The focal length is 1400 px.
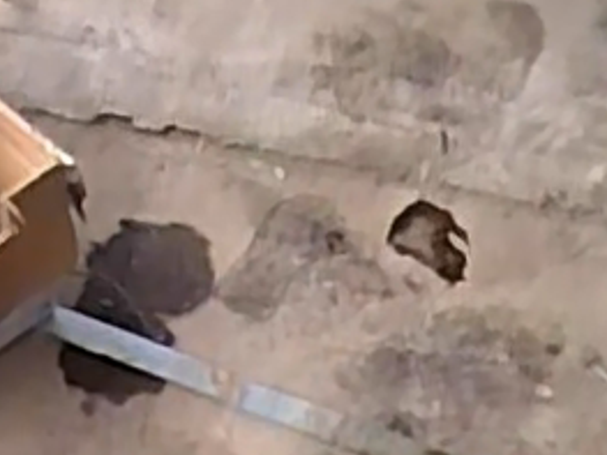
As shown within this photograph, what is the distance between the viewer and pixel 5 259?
4.847 feet

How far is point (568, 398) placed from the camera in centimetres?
178.1

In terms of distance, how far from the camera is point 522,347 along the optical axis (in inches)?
71.28

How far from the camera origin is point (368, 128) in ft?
6.11

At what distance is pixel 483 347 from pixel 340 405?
0.678 feet

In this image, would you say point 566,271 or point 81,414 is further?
point 566,271

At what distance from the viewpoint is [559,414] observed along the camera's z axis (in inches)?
69.60

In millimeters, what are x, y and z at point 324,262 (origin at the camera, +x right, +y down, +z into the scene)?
(24, 44, 1812)

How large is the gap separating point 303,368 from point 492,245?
0.31 m

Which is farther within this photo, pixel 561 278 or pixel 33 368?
pixel 561 278

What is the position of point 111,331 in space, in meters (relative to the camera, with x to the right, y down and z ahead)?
(-0.230, 0.126, 1.683)

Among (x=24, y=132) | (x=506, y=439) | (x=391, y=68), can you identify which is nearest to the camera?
(x=24, y=132)

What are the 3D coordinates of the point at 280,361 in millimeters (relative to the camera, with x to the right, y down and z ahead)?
(-30, 161, 1720)

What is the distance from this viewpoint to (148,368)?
1.67 m

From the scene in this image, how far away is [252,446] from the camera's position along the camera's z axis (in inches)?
64.96

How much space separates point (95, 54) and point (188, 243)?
0.910 ft

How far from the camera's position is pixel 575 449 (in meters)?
1.74

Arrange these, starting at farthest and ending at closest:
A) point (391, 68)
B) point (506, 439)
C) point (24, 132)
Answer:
1. point (391, 68)
2. point (506, 439)
3. point (24, 132)

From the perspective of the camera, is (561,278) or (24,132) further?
(561,278)

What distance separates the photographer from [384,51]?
190.7cm

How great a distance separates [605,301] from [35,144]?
76.4cm

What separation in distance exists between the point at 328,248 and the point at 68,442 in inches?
17.39

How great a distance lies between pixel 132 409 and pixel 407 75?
597 millimetres
